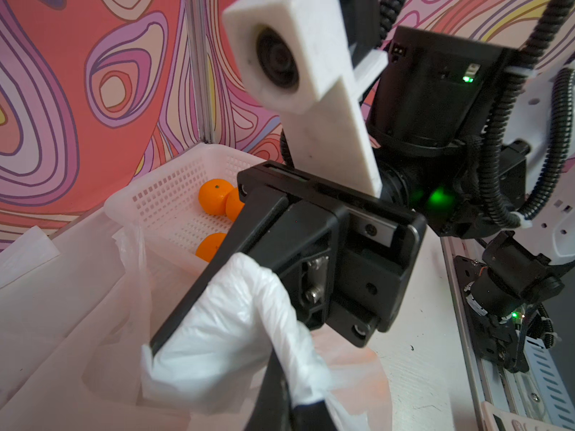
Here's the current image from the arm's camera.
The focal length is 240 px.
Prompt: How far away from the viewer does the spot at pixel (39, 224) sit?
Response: roughly 442 millimetres

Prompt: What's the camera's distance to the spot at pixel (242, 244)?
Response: roughly 104 millimetres

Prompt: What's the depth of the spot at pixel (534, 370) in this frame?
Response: roughly 358 millimetres

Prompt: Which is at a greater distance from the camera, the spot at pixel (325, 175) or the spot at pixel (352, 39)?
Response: the spot at pixel (325, 175)

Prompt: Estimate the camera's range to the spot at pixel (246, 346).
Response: roughly 92 millimetres

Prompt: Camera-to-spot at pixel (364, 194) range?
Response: roughly 120 millimetres

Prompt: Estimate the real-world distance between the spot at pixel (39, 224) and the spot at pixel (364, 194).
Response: roughly 591 millimetres

